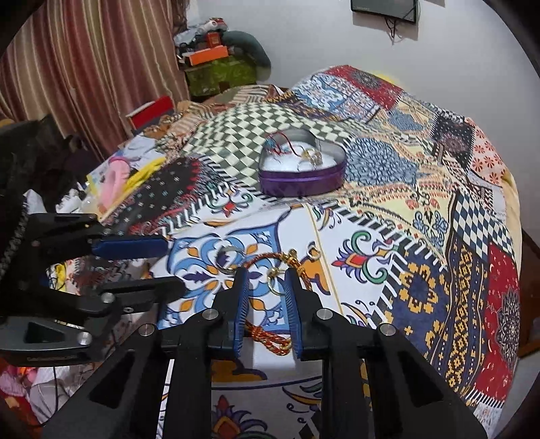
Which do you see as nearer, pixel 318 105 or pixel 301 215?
pixel 301 215

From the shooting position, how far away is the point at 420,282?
0.386 feet

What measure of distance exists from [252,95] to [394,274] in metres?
1.075

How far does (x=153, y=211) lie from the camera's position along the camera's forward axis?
0.218 meters

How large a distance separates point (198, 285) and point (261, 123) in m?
0.273

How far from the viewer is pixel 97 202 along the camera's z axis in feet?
1.596

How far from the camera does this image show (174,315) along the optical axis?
0.371 ft

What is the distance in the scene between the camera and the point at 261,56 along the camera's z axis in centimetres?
124.6

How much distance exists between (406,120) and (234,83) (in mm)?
1352

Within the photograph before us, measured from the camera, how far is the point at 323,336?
2.70 inches

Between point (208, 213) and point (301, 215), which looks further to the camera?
point (208, 213)

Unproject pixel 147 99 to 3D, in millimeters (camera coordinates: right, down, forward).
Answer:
(-988, -1057, 1349)

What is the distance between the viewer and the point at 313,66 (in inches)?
45.99

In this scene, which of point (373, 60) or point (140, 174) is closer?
point (140, 174)

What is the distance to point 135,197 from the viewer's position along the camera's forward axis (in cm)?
24.2

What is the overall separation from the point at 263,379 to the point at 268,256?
0.084 m

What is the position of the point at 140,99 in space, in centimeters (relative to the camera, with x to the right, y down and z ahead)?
(-103.0, -103.6, 129.9)

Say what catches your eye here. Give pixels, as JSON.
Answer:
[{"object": "red braided bracelet", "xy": [270, 336]}]
